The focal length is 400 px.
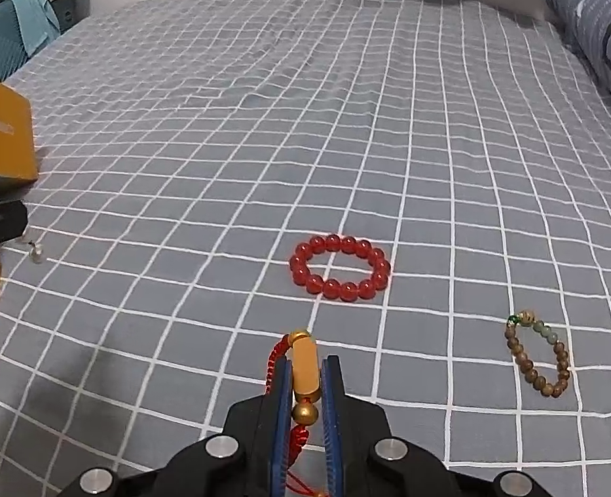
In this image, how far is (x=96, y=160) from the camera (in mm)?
471

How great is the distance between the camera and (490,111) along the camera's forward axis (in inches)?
21.40

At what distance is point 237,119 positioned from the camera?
53.0 cm

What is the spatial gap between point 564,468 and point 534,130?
0.477 m

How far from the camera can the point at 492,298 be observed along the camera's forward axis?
11.27 inches

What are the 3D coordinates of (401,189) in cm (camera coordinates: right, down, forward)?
(9.7, -6.0, 39.8)

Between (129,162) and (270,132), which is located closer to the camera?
(129,162)

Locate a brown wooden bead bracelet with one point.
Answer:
(539, 355)

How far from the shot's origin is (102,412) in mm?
229

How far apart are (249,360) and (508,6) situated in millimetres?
1100

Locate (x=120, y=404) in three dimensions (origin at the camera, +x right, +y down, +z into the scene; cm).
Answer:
(-12.4, 10.2, 23.4)

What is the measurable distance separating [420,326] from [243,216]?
0.190 m

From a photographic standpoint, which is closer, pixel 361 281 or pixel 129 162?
pixel 361 281

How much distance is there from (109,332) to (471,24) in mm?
925

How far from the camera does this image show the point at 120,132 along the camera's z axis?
0.529m

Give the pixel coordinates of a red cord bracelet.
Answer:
(300, 381)

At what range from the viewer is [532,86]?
0.616 meters

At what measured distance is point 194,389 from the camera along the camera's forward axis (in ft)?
0.797

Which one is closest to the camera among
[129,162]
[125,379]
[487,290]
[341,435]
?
[341,435]
